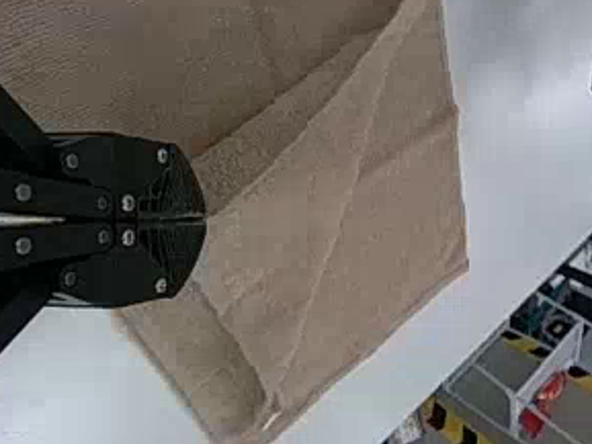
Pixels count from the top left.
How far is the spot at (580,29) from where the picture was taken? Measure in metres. 0.514
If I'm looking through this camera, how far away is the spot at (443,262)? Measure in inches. 19.3
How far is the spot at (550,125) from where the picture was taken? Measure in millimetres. 540
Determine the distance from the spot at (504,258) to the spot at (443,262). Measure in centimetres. 14.8
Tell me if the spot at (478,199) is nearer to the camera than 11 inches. no
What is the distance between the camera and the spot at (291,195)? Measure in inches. 13.3
